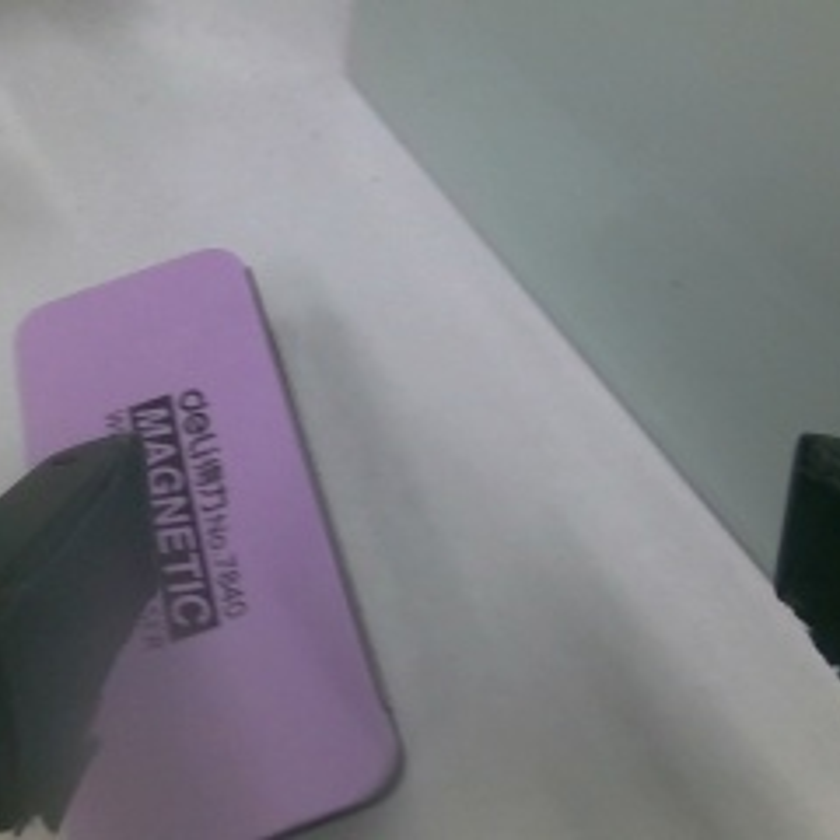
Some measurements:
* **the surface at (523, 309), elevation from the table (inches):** 0
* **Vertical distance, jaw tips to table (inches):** 2
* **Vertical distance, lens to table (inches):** 6
